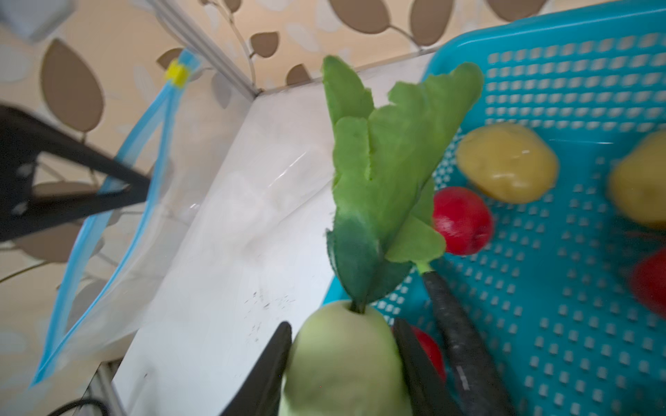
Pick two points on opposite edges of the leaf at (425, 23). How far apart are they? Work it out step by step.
Physical size ≈ 6.0 cm
Edge pixels: (409, 23), (447, 23)
Apparent size = 447 - 409 = 38 px
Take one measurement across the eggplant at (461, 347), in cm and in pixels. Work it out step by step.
Physical size ≈ 3.2 cm
Edge pixels: (445, 354), (481, 339)
Apparent size = √((481 - 445)² + (354 - 339)²) = 39 px
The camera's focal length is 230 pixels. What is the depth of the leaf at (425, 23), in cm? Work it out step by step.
Depth = focal length × physical size / apparent size = 230 × 6.0 / 38 = 36.3 cm
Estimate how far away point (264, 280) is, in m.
0.377
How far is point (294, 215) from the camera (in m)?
0.399
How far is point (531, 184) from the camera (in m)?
0.202
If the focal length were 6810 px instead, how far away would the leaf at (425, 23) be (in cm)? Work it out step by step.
Depth = focal length × physical size / apparent size = 6810 × 6.0 / 38 = 1075.3 cm
